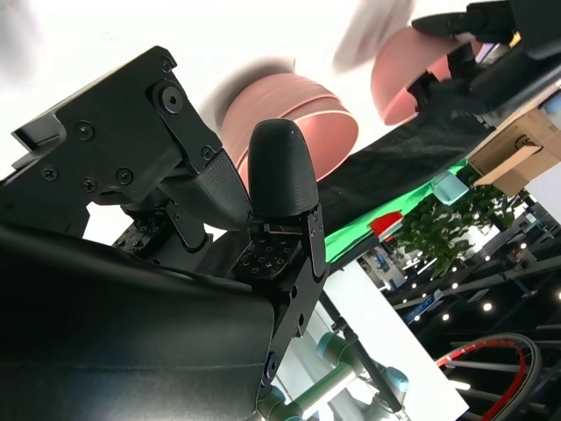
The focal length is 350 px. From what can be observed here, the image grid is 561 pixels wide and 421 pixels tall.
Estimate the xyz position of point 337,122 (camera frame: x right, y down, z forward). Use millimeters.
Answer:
(54, -89, 341)

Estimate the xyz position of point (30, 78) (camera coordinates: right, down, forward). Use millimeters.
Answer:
(-130, -69, 175)

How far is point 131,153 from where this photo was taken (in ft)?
0.25

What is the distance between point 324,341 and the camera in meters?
1.44

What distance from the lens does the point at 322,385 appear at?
1.30 metres

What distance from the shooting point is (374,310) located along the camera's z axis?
2044 mm

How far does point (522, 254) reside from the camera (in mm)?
4813

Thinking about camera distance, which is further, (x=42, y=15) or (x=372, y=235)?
(x=372, y=235)

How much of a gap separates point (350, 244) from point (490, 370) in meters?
4.40

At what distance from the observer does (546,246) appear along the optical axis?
464.6 cm

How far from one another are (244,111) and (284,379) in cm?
189.8

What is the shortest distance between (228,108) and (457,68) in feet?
0.77

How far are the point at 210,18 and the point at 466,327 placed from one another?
602.6cm

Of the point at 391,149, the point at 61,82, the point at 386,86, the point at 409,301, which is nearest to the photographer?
the point at 61,82

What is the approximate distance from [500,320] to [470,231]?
5.337 ft

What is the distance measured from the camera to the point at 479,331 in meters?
4.96

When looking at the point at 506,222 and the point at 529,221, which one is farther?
the point at 529,221

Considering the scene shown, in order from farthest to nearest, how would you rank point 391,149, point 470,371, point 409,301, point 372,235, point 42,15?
point 409,301 → point 470,371 → point 372,235 → point 391,149 → point 42,15

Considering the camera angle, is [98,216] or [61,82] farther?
[98,216]

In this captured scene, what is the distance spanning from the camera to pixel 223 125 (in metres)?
0.31

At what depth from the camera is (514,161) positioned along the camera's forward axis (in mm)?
1866

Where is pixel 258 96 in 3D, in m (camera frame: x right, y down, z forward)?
(-0.020, -0.094, 0.278)

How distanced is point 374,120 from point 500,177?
5.892 feet
